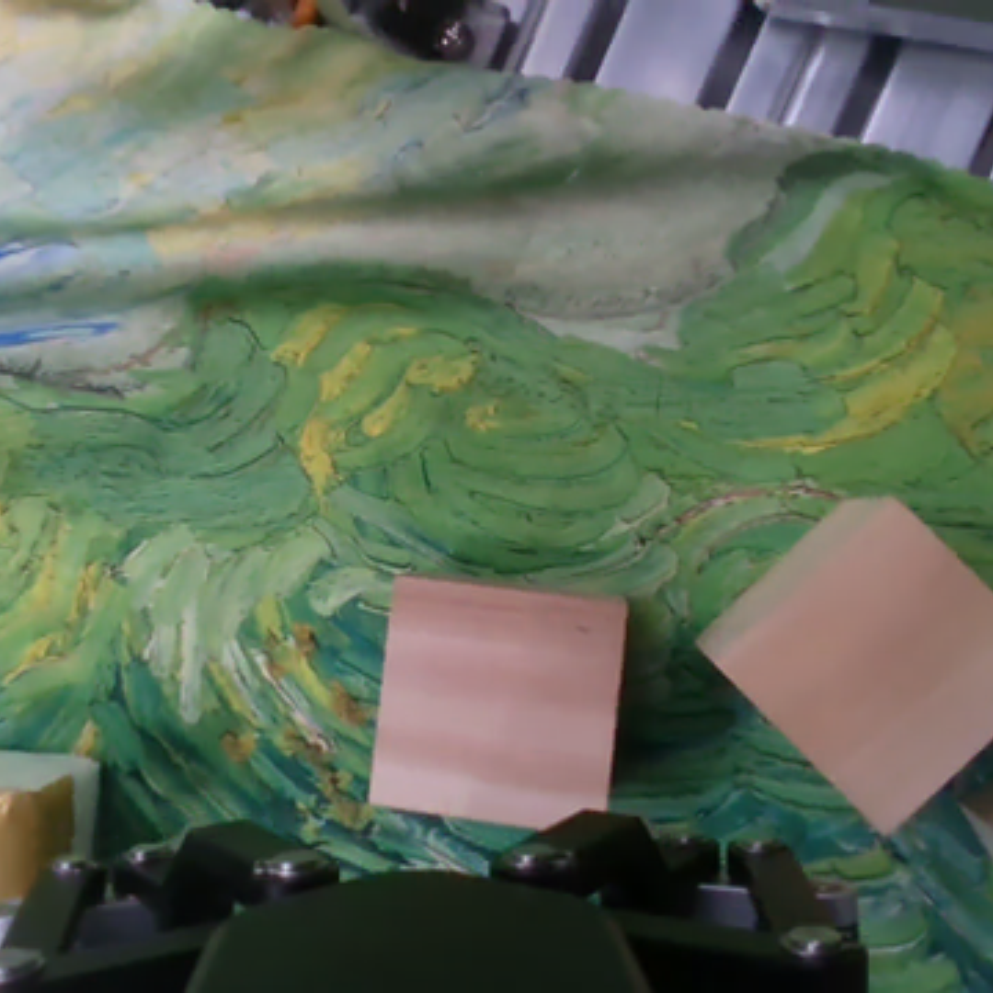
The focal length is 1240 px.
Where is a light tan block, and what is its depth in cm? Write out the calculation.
Location: (873, 646)
Endpoints: (793, 741), (969, 569)
Apparent size = √((969 - 793)² + (741 - 569)²) = 246 px
Real size ≈ 5.9 cm
Depth = focal length × real size / apparent size = 1240 × 5.9 / 246 = 29.7 cm
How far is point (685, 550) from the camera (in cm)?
36.8
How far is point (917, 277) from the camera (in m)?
0.358
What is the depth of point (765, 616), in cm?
31.1
